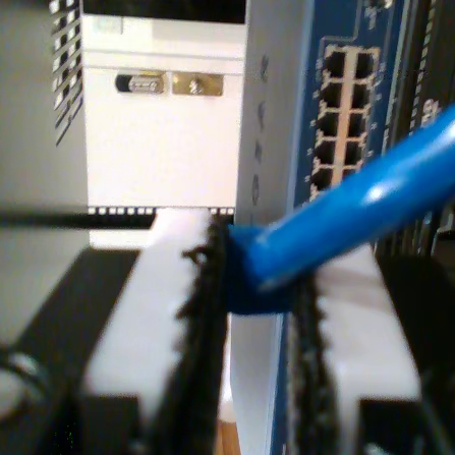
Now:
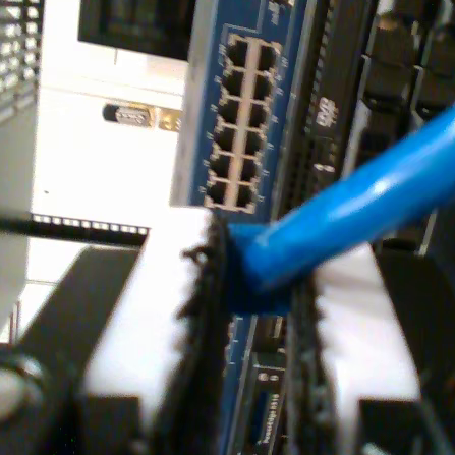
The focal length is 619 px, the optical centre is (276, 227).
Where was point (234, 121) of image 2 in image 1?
[334, 133]
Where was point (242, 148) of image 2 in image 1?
[343, 159]
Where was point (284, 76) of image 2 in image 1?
[382, 81]
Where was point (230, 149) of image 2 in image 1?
[330, 161]
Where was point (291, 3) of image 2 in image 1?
[389, 6]
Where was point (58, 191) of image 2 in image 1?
hidden
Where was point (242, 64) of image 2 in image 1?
[340, 75]
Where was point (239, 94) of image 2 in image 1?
[338, 105]
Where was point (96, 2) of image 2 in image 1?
out of view
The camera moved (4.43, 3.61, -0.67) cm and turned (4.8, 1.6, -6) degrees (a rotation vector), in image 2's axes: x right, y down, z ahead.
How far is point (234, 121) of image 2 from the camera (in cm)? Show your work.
Same point in image 1: (334, 133)
Lens distortion: small
Without the rotation = (334, 133) rotated by (-4.8, -1.6, 6) degrees = (323, 191)
Disparity in x = 323 - 234 = 89 px
Pixels from centre = 323 - 276 = 47 px
Depth = (focal length × move right - pixels from centre × move ahead) / disparity = (619 × 4.43 - 47 × (-0.67)) / 89 = (2742.17 - (-31.49)) / 89 = 2773.66 / 89 = 31.2 cm
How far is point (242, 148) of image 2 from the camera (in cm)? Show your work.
Same point in image 1: (343, 159)
Lens distortion: small
Without the rotation = (343, 159) rotated by (-4.8, -1.6, 6) degrees = (329, 218)
Disparity in x = 329 - 242 = 87 px
Pixels from centre = 329 - 276 = 53 px
Depth = (focal length × move right - pixels from centre × move ahead) / disparity = (619 × 4.43 - 53 × (-0.67)) / 87 = (2742.17 - (-35.51)) / 87 = 2777.68 / 87 = 31.9 cm
